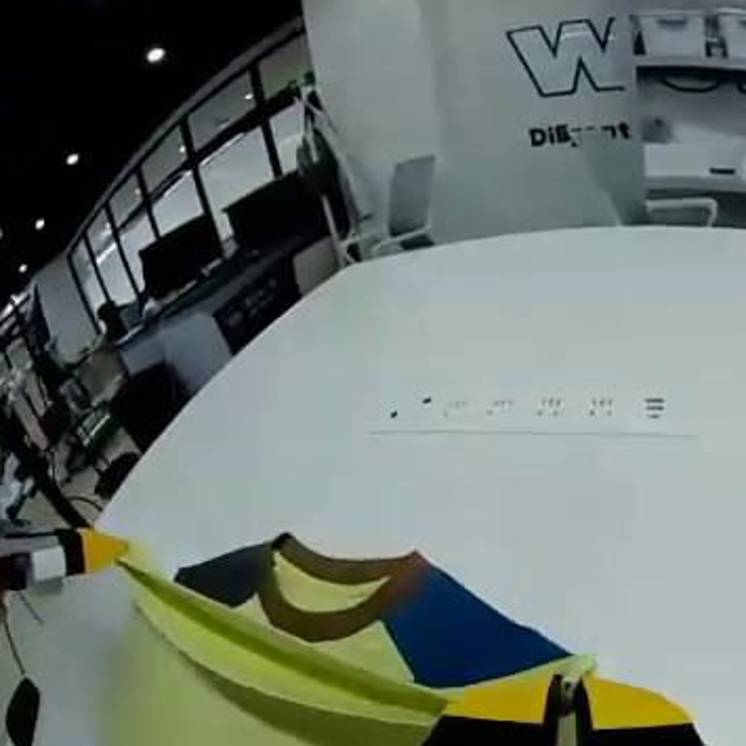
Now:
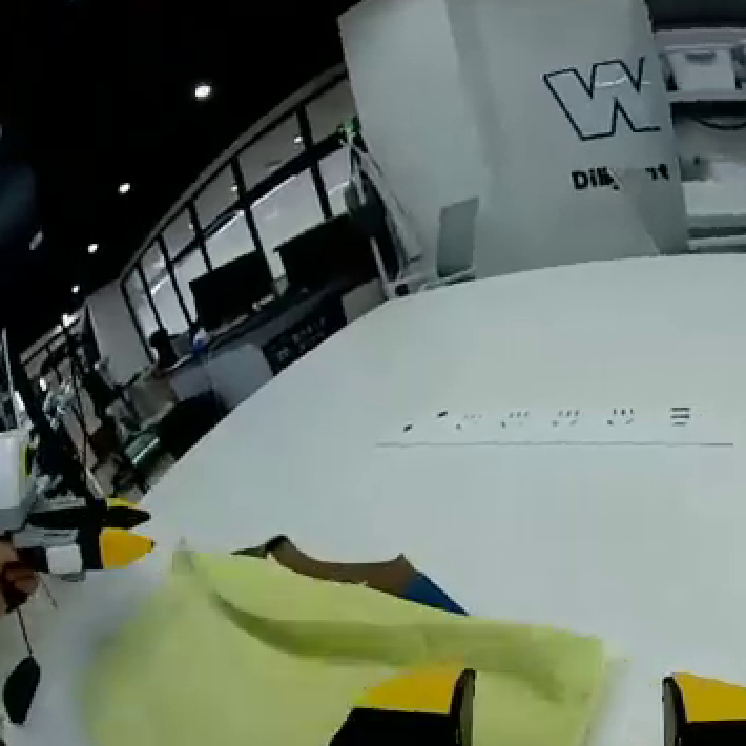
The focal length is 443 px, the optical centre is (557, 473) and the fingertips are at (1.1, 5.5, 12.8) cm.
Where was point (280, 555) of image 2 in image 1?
[288, 554]
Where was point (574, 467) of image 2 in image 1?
[561, 458]
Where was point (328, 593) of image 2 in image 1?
[346, 594]
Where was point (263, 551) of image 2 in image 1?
[269, 549]
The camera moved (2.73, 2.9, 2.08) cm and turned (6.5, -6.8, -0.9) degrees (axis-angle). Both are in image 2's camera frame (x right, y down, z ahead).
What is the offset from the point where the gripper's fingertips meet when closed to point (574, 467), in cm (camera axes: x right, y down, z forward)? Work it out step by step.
Same point in image 1: (561, 458)
Lens distortion: small
Without the rotation = (561, 458) rotated by (-6.5, 6.8, 0.9) degrees = (614, 509)
Shift in y = 509 - 467 = 42 px
Pixels from centre = 509 - 473 = 36 px
Depth = (focal length · move down - pixels from centre · move ahead) / shift = (443 · 2.9 - 36 · 2.08) / 42 = (1284.7 - 74.88) / 42 = 1209.82 / 42 = 28.8 cm
Right of the camera = (x - centre x) · depth / focal length = (574 - 557) · 28.8 / 443 = 1.1 cm
Down from the camera = (y - centre y) · depth / focal length = (467 - 473) · 28.8 / 443 = -0.4 cm
From the fingertips = (right, down, depth) - fingertips = (1.1, -0.4, 28.8) - (1.1, 5.5, 12.8) = (0.0, -5.9, 16.0) cm
Between the fingers? no
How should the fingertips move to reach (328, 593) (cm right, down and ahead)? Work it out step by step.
Same point in image 1: (346, 594)
Lens distortion: large, but it mostly cancels out here
Without the rotation = (346, 594) rotated by (-6.5, 6.8, 0.9) degrees = (399, 640)
Shift in x = 399 - 328 = 71 px
Pixels from centre = 399 - 557 = -158 px
Depth = (focal length · move right - pixels from centre · move ahead) / shift = (443 · 2.73 - (-158) · 2.08) / 71 = (1209.39 - (-328.64)) / 71 = 1538.03 / 71 = 21.7 cm
Right of the camera ≈ -12.7 cm
Down from the camera ≈ 6.7 cm
From the fingertips = (right, down, depth) - fingertips = (-12.7, 6.7, 21.7) - (1.1, 5.5, 12.8) = (-13.8, 1.2, 8.9) cm
Between the fingers? no
